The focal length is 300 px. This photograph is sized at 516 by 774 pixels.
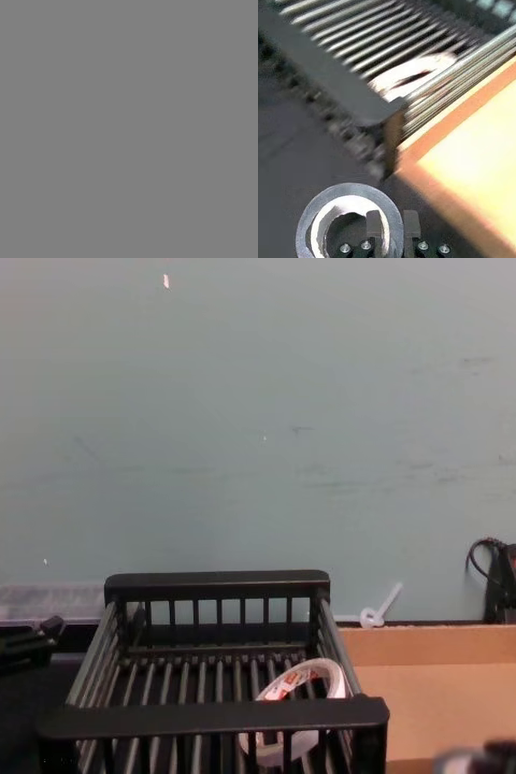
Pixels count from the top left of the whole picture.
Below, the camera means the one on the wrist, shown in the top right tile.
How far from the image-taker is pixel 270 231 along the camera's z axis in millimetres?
234

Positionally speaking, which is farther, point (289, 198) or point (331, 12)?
point (331, 12)

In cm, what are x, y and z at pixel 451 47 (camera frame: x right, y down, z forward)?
(8.0, -10.1, 37.5)

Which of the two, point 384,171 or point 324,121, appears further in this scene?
point 324,121

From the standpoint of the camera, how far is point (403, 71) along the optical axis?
1.093ft

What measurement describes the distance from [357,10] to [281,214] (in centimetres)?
28.8

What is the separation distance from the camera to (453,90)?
27.2 centimetres

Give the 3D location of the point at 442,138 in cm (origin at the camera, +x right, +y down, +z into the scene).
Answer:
(5.3, 0.9, 29.2)

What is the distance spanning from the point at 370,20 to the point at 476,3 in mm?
140

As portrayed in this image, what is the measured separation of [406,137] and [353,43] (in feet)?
0.62

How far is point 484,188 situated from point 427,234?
0.07 metres

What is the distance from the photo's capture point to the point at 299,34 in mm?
254

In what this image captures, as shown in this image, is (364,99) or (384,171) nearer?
(364,99)

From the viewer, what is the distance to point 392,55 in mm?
378

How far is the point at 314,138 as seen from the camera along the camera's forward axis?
0.29m

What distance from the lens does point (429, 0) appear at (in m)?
0.42

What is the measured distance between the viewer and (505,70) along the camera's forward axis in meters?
0.31
